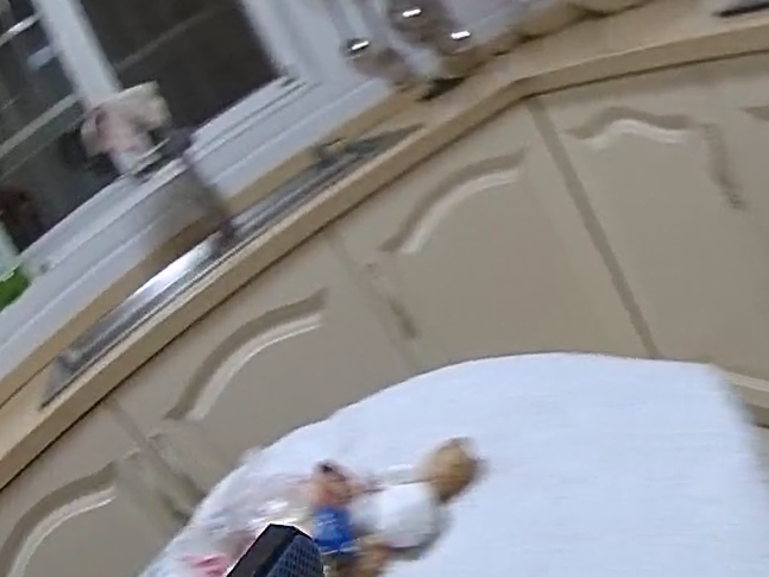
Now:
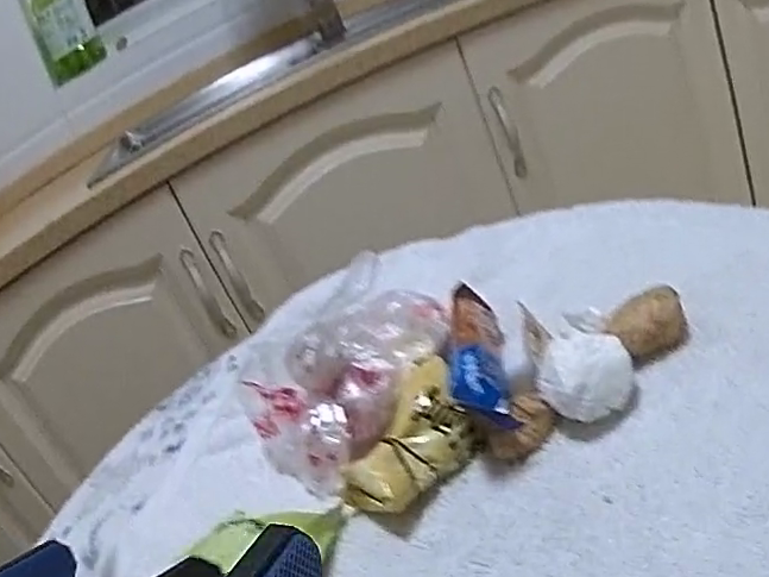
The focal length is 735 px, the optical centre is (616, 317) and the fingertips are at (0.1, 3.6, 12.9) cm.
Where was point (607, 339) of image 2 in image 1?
[415, 486]
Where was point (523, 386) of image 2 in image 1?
[365, 529]
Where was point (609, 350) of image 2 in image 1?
[415, 494]
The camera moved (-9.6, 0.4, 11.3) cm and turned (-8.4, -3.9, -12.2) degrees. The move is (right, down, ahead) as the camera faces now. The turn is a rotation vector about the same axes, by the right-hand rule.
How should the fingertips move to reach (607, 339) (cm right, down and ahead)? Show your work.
Match in image 1: (415, 486)
Lens distortion: too large to triangulate
Depth ≈ 30.5 cm
Right of the camera = (x − centre x) × depth / focal length = (607 − 616) × 30.5 / 735 = -0.4 cm
Down from the camera = (y − centre y) × depth / focal length = (339 − 317) × 30.5 / 735 = 0.9 cm
From the fingertips = (right, down, depth) − fingertips = (-0.4, 0.9, 30.5) − (0.1, 3.6, 12.9) = (-0.5, -2.7, 17.6) cm
Between the fingers? no
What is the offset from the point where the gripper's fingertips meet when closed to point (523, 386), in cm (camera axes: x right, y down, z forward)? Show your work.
Match in image 1: (365, 529)
Lens distortion: too large to triangulate
Depth ≈ 31.4 cm
Right of the camera = (x − centre x) × depth / focal length = (523 − 616) × 31.4 / 735 = -4.0 cm
Down from the camera = (y − centre y) × depth / focal length = (386 − 317) × 31.4 / 735 = 2.9 cm
From the fingertips = (right, down, depth) − fingertips = (-4.0, 2.9, 31.4) − (0.1, 3.6, 12.9) = (-4.1, -0.7, 18.5) cm
Between the fingers? no
